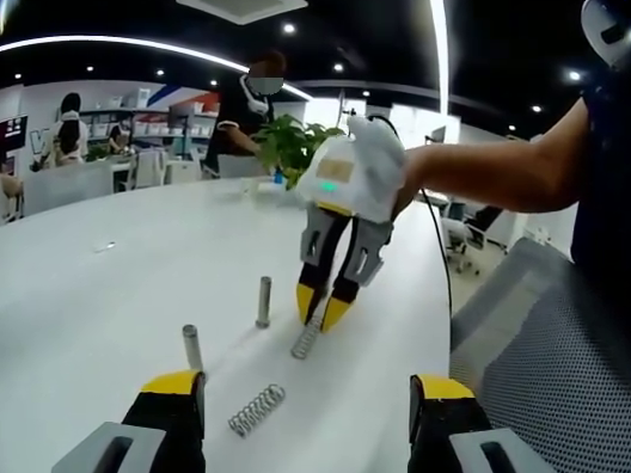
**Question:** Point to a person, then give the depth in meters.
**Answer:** (247, 106), 1.191 metres

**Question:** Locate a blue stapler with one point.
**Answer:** This image doesn't seem to have a blue stapler in it.

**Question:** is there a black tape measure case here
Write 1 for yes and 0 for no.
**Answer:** 0

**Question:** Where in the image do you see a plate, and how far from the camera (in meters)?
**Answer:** I don't see any plate in this image.

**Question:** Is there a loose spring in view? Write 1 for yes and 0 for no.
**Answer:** 1

